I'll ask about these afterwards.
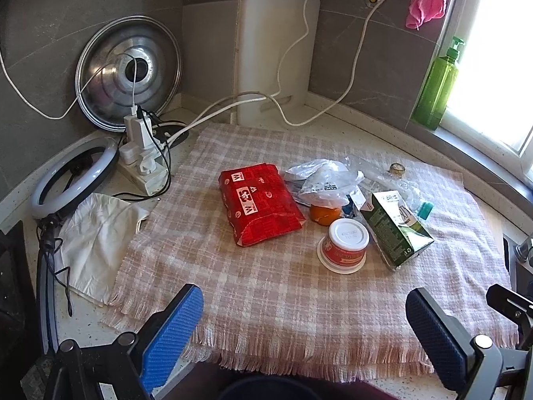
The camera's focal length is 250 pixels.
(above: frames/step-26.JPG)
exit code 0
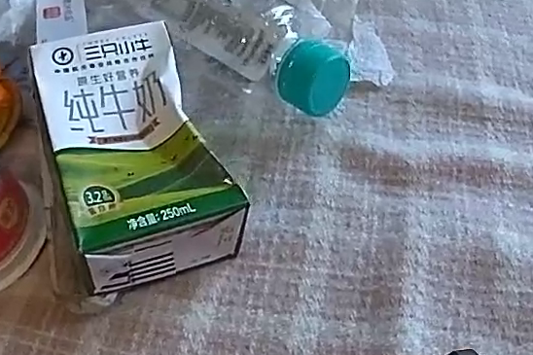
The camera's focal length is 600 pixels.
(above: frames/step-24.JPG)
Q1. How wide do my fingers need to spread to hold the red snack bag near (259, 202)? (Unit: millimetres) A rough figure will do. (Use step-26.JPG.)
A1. 94

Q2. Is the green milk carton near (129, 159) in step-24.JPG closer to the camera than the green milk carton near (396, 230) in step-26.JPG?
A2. Yep.

